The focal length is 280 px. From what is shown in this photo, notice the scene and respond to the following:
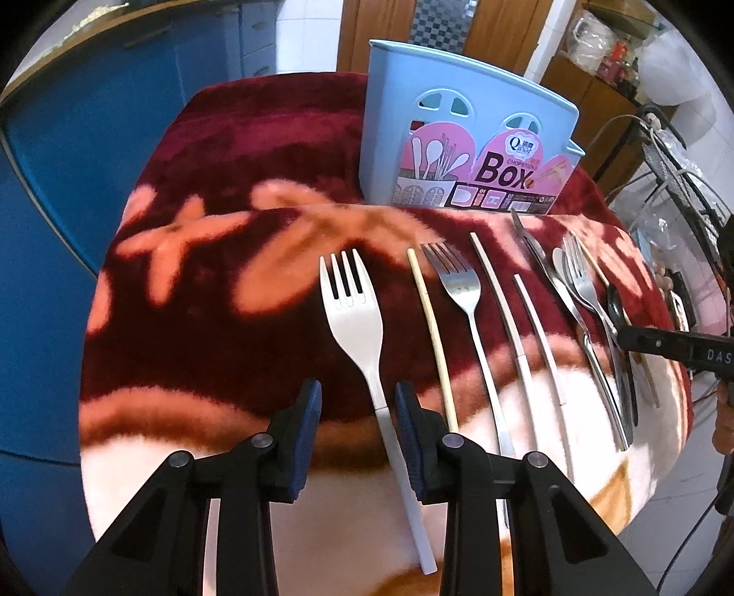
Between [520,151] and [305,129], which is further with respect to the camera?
[305,129]

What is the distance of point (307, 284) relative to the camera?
0.148 m

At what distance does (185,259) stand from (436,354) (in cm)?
15.3

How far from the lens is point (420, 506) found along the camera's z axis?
107 millimetres

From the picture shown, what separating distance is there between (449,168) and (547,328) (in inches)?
4.87

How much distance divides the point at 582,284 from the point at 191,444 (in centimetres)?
27.1

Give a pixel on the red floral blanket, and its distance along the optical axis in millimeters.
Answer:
[207,184], 189 millimeters

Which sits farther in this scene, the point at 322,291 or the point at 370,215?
the point at 370,215

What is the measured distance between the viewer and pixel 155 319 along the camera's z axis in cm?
12.8

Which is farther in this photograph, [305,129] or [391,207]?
[305,129]

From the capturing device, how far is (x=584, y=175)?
0.269 m

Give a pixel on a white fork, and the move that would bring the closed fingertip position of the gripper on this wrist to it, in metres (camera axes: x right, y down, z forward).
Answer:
[353,311], offset (-0.003, -0.036, 0.007)

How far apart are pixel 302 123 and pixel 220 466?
0.919ft

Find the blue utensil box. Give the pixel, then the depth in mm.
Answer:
[459, 115], 131 mm

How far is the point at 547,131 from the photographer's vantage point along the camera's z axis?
0.137 meters

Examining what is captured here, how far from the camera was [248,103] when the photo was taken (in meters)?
0.247

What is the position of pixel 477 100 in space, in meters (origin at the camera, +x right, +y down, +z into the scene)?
(0.069, -0.126, 0.122)

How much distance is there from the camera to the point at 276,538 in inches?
3.65

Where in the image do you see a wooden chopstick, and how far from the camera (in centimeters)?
(434, 330), 14.0 centimeters

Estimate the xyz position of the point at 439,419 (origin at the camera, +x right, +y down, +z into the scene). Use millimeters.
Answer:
(27, 36, 89)

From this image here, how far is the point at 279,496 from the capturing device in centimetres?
6.1

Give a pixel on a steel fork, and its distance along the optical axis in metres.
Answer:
(459,284), 0.150 metres
